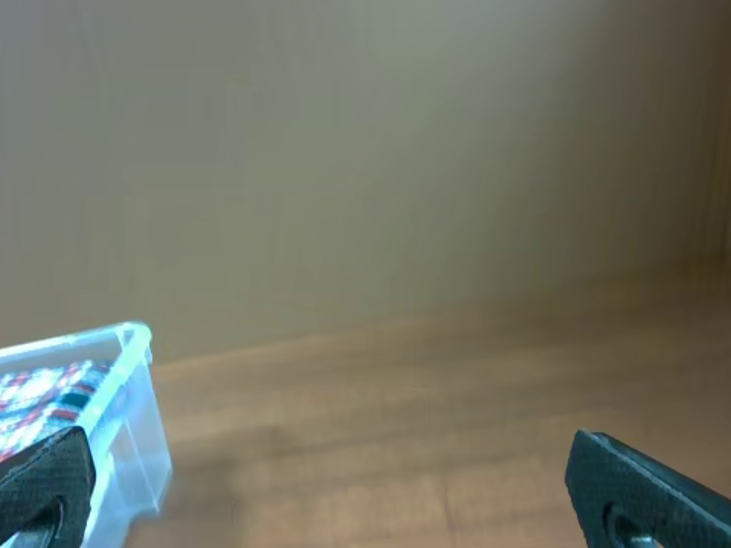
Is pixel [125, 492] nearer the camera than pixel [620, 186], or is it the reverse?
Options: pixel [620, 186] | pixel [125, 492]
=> pixel [125, 492]
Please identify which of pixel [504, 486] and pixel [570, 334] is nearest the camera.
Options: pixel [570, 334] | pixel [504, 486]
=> pixel [504, 486]
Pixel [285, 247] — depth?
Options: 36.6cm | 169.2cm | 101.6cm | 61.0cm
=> 61.0cm
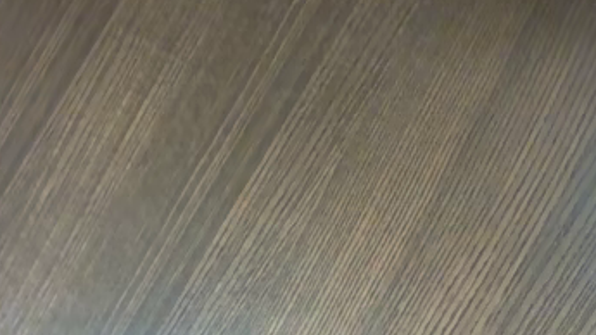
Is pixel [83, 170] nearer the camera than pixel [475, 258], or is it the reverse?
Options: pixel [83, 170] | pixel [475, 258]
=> pixel [475, 258]
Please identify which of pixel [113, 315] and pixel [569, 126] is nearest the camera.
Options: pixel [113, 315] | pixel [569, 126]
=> pixel [569, 126]
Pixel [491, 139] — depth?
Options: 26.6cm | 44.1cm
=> 26.6cm
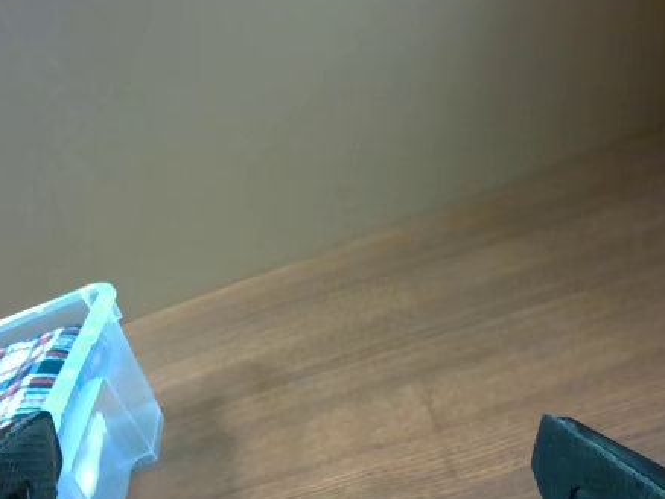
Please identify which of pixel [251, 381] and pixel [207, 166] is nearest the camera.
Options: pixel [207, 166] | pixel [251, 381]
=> pixel [251, 381]
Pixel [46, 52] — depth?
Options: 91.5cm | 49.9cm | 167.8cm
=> 49.9cm
